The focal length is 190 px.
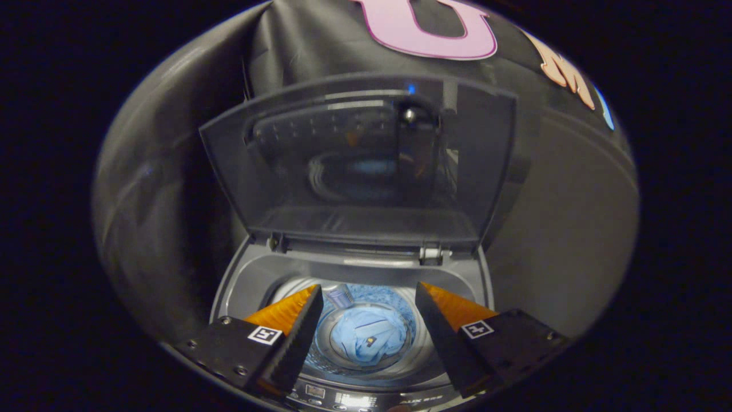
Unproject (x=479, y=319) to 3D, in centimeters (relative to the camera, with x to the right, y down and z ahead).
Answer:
(6.5, 7.2, 8.1)

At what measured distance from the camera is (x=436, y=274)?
231 mm

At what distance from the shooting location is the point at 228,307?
0.188m

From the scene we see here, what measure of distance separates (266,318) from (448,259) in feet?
0.772

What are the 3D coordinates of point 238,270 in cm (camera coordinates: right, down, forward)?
(-22.1, 10.9, 24.2)

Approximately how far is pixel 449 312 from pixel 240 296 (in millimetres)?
294

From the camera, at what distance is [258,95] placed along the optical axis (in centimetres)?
27.0

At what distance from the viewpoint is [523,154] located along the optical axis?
318mm

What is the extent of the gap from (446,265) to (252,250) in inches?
12.54

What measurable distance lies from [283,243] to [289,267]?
0.048 meters

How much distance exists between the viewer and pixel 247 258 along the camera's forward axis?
0.869ft

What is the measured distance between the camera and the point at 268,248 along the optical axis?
11.18 inches

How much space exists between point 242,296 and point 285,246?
129 mm

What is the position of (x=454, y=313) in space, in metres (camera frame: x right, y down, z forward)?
(0.052, 0.072, 0.093)

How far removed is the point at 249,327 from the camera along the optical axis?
2.52 inches

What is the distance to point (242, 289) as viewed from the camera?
226 mm

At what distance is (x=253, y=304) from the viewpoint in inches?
8.80
